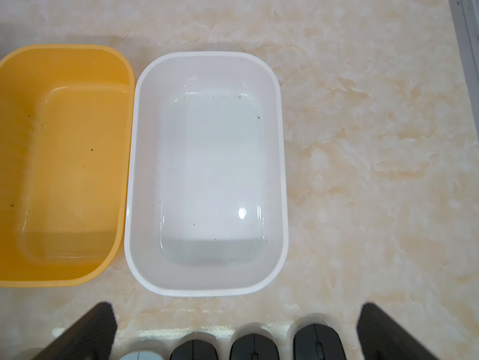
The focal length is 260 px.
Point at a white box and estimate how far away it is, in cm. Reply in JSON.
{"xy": [133, 154], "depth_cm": 26.9}
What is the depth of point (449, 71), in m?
0.373
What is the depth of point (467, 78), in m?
0.386
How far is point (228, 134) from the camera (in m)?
0.344
